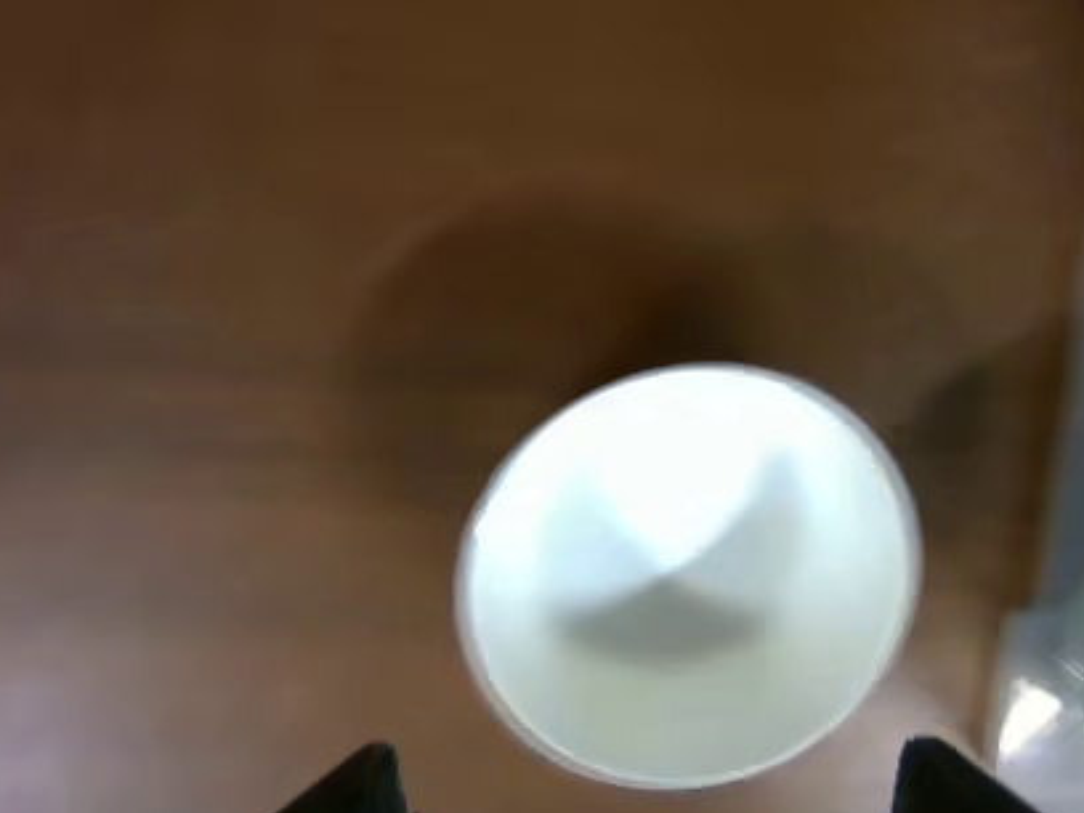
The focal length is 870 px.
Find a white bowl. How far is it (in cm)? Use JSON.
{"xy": [686, 577], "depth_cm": 27.1}
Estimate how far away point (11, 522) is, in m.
0.241
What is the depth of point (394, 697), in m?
0.273
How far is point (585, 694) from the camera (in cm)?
26.4
